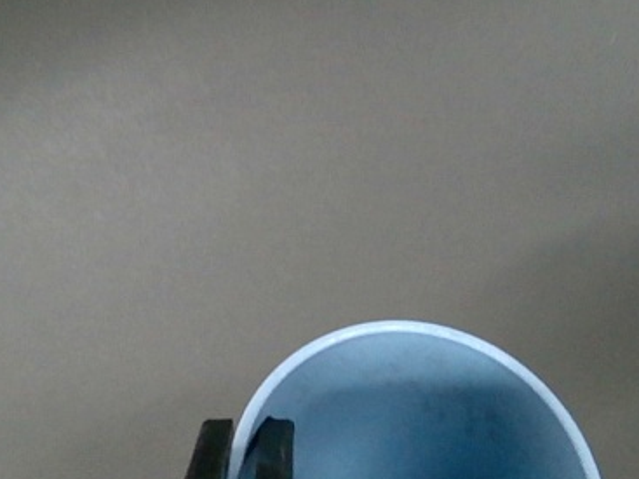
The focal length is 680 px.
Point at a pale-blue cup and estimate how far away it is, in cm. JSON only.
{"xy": [443, 462], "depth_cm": 18.9}
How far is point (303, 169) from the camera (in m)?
0.416
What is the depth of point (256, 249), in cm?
42.7
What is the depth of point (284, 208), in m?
0.421
